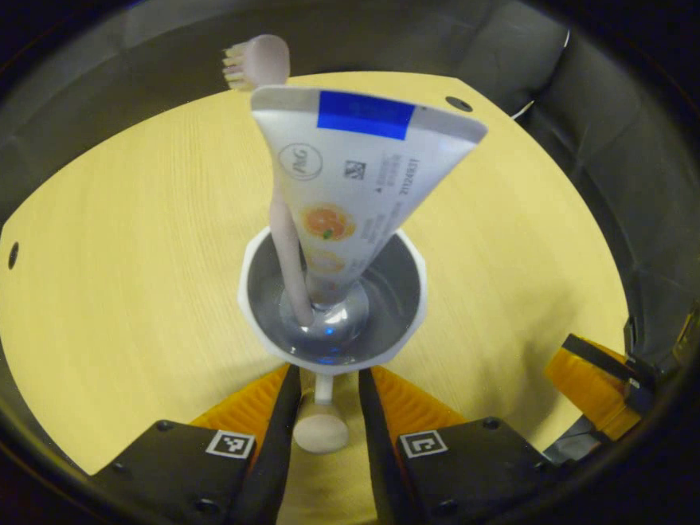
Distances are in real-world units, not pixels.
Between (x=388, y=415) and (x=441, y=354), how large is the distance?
123 mm

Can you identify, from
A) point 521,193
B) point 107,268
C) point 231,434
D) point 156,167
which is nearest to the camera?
point 231,434

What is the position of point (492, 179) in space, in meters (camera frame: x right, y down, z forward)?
(0.187, -0.120, 0.277)

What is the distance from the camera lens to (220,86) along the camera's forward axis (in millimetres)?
276

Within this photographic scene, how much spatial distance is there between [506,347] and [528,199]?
224 millimetres

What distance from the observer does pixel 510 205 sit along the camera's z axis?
0.878 feet

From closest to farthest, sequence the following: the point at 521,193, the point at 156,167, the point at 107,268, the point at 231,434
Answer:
the point at 231,434 < the point at 107,268 < the point at 156,167 < the point at 521,193

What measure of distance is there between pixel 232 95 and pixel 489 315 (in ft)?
1.494

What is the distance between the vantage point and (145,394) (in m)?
0.140

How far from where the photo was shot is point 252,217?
0.692 ft

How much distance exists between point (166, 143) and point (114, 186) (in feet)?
0.303

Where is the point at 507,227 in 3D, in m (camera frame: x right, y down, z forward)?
(0.185, -0.046, 0.254)

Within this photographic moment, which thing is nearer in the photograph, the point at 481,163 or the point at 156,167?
the point at 156,167

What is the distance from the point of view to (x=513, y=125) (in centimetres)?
35.2

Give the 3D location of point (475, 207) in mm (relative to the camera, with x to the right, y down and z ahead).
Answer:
(142, -69, 254)

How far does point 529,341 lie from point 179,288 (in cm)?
34.9

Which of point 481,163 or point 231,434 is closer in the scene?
point 231,434

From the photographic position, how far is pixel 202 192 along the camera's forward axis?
8.31 inches

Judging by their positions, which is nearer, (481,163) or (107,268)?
(107,268)

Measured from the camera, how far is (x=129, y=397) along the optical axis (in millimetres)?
133

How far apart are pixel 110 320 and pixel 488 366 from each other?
36.5 cm

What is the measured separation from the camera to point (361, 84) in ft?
0.983

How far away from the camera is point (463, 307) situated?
0.213 m
